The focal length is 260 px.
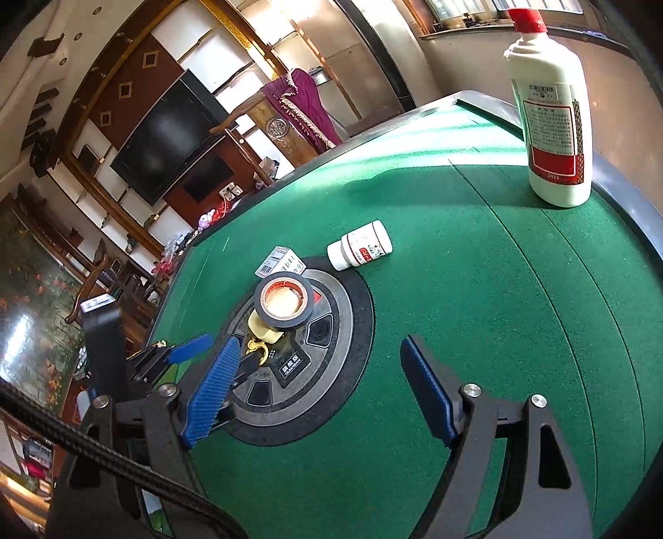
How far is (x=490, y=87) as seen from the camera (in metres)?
0.848

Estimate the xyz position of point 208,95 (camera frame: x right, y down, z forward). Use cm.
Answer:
(-83.9, -134.5, 146.9)

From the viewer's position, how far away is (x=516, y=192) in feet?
0.658

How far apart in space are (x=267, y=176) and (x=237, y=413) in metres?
1.016

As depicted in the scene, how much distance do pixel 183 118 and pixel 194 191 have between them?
29.34 inches

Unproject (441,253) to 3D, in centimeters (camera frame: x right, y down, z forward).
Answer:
(11.5, -1.8, 22.0)

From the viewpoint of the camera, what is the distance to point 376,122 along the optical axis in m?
1.523

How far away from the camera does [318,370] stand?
21.7 centimetres

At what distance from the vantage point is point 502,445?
0.099 meters

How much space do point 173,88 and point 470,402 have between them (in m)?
2.292

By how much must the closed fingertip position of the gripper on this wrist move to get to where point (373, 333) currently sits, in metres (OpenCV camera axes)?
(0.046, 0.015, 0.083)

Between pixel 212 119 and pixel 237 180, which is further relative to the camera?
pixel 237 180

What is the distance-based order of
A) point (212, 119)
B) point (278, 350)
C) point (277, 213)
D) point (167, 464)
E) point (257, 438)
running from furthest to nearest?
point (212, 119), point (277, 213), point (278, 350), point (257, 438), point (167, 464)

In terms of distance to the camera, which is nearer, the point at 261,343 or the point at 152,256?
the point at 261,343

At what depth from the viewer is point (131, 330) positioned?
1042 millimetres

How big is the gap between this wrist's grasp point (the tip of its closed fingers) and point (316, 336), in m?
0.118

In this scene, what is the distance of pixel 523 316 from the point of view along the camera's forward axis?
14.0 cm

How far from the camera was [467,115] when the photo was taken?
0.340 metres

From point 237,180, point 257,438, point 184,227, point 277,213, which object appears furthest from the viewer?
point 184,227

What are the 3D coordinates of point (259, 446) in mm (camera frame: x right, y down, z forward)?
(-55, 162, 194)

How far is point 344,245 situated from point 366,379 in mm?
130

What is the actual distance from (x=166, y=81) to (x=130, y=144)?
0.650 meters

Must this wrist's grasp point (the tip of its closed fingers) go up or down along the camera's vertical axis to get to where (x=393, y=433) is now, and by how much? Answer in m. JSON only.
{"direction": "down", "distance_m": 0.076}

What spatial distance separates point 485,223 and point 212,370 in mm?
250

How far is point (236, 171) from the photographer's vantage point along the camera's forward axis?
6.758 ft

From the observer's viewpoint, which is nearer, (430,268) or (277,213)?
(430,268)

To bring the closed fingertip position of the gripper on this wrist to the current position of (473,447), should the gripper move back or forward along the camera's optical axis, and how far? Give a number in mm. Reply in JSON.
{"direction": "back", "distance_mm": 83}
